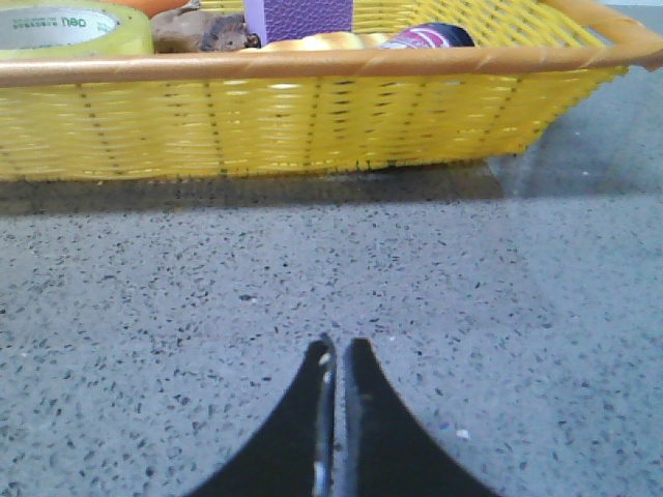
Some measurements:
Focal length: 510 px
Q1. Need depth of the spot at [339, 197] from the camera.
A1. About 9.8in

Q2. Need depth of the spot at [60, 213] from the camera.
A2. About 9.1in

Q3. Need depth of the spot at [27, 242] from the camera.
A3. About 8.4in

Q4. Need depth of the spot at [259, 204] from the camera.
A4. About 9.5in

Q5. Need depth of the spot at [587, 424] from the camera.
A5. About 6.1in

